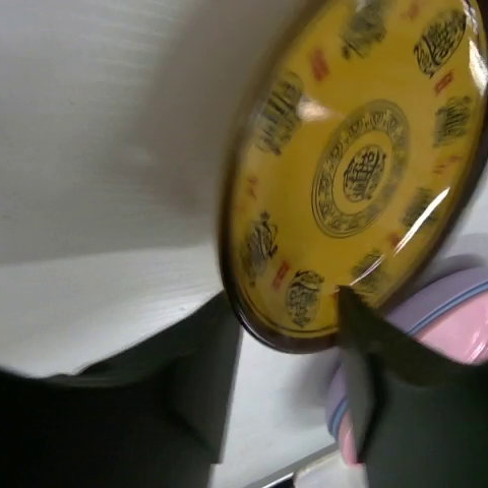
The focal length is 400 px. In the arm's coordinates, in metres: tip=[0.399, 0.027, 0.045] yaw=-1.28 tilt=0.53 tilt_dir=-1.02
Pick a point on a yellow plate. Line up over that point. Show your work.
Yellow plate: pixel (366, 132)
Spot straight below the gripper: (287, 292)
Error right in the picture ≈ 0.044 m
Error up in the picture ≈ 0.045 m
Picture right, in the arm's axes = (cos(yaw), sin(yaw)) = (cos(-1.28), sin(-1.28)) = (0.287, -0.958)
Picture up, in the arm's axes = (-sin(yaw), cos(yaw)) = (0.958, 0.287)
Move = error right × picture right + error up × picture up = 0.044 × (0.287, -0.958) + 0.045 × (0.958, 0.287) = (0.056, -0.029) m
Target = tip + move = (0.399, 0.027) + (0.056, -0.029) = (0.455, -0.002) m
Length of the move = √(0.056² + (-0.029)²) = 0.063 m
Lined up before moving (within 0.02 m)? 0.063 ≥ 0.02, so no
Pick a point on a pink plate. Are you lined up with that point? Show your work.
Pink plate: pixel (486, 327)
Spot straight below the gripper: (287, 292)
Error right in the picture ≈ 0.203 m
Error up in the picture ≈ -0.183 m
Picture right, in the arm's axes = (cos(yaw), sin(yaw)) = (cos(-1.28), sin(-1.28)) = (0.287, -0.958)
Picture up, in the arm's axes = (-sin(yaw), cos(yaw)) = (0.958, 0.287)
Move = error right × picture right + error up × picture up = 0.203 × (0.287, -0.958) + (-0.183) × (0.958, 0.287) = (-0.117, -0.247) m
Target = tip + move = (0.399, 0.027) + (-0.117, -0.247) = (0.282, -0.220) m
Length of the move = √((-0.117)² + (-0.247)²) = 0.273 m
Lined up (within 0.02 m)? 0.273 ≥ 0.02, so no
